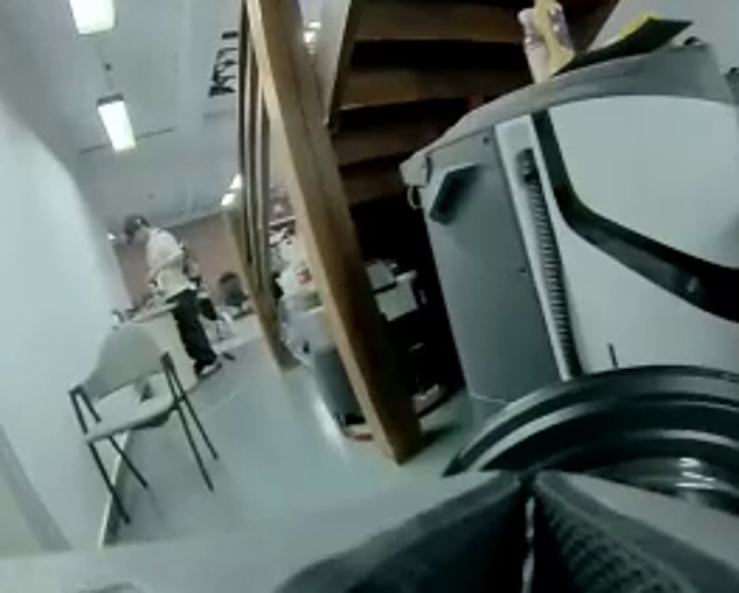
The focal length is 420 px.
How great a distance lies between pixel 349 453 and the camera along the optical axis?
1884mm

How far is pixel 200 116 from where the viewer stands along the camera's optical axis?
456.4cm

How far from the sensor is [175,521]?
1897 mm

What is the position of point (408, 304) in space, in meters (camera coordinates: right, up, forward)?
(0.174, -0.039, 1.967)

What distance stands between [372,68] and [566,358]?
126.7 centimetres

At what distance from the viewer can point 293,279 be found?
1960 mm

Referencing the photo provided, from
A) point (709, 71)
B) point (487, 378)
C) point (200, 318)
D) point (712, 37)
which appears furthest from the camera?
point (200, 318)

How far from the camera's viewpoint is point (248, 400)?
10.277 feet

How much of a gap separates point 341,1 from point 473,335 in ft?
3.444

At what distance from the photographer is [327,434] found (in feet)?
7.098

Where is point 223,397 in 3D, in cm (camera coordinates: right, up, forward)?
(-114.2, -76.7, 342.6)

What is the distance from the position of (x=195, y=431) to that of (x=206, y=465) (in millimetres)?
188

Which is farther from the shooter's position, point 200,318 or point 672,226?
point 200,318

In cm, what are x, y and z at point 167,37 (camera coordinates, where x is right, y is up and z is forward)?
(-158.5, 179.1, 290.5)

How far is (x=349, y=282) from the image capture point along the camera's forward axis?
61.04 inches

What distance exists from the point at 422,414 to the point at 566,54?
1.592 meters

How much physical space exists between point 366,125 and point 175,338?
10.570ft

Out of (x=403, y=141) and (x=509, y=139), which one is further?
(x=403, y=141)

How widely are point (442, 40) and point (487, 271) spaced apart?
1.020 metres

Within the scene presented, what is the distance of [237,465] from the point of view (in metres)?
2.210

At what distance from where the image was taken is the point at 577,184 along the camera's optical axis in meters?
0.611

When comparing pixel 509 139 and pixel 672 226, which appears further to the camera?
pixel 509 139

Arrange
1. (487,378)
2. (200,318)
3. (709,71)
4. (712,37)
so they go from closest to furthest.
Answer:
(709,71) < (487,378) < (712,37) < (200,318)
